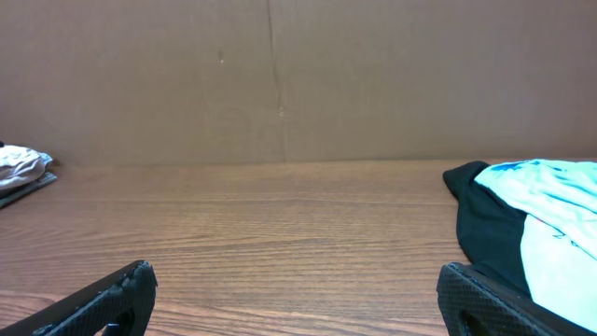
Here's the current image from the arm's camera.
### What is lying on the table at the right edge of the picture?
Black, white and pale aqua fabric

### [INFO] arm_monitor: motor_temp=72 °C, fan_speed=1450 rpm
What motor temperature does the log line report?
72 °C

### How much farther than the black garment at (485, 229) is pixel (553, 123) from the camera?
About 17.6 cm further away.

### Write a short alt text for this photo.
A gripper's view of a wood-grain table with fabric at the left and right edges and a plain brown panel behind.

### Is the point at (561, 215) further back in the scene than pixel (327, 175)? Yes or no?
no

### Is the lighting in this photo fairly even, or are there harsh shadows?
The lighting is soft and fairly even, without harsh shadows.

